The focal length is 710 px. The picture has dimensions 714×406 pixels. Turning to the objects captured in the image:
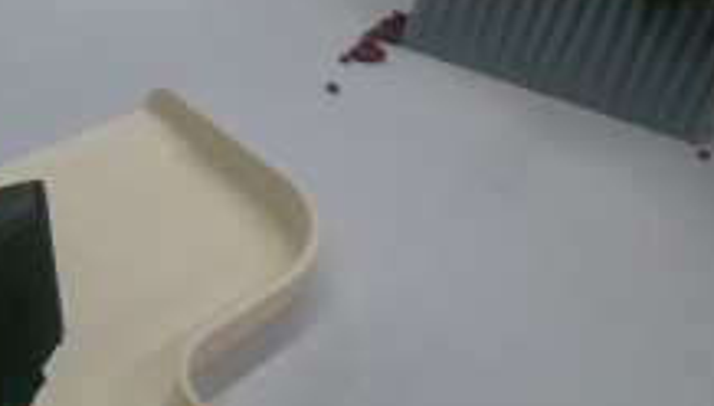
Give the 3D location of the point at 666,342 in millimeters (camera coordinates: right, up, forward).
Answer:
(100, -45, 235)

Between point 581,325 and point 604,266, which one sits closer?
point 581,325

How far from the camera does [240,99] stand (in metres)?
0.29

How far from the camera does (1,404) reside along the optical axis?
76mm

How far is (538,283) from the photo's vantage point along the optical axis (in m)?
0.24

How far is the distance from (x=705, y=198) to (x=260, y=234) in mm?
193

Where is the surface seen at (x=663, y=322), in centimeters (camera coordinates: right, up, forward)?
(10.2, -4.0, 24.1)

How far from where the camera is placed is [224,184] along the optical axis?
0.24 metres

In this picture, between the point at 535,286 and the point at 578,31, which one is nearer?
the point at 535,286

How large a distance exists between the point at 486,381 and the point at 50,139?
0.546ft

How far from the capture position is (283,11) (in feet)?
1.16

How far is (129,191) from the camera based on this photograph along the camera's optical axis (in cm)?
23.1

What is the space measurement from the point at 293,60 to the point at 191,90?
5.4 cm

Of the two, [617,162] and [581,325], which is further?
[617,162]

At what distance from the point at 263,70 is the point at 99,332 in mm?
153

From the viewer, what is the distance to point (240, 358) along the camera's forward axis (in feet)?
0.64

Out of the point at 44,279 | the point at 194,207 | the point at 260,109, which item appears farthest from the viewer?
the point at 260,109

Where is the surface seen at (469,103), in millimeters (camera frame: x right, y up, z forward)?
(50, 45, 322)

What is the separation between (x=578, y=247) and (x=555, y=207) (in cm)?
2.1

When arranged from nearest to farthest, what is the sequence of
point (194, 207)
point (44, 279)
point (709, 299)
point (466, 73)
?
point (44, 279), point (194, 207), point (709, 299), point (466, 73)

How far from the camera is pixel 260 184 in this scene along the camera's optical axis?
0.754 ft

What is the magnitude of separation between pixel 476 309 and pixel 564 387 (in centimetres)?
3.5

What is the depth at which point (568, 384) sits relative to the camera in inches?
8.38
